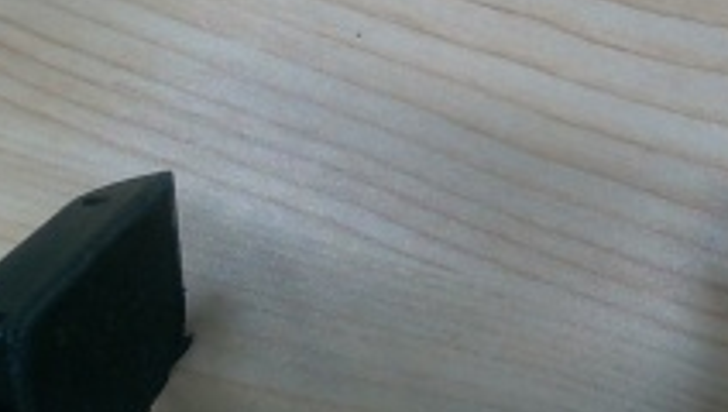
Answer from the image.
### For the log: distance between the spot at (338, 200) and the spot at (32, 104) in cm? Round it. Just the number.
5

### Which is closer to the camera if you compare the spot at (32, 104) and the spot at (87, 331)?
spot at (87, 331)

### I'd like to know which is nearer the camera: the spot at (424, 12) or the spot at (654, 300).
spot at (654, 300)

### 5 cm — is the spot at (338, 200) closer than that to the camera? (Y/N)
N.

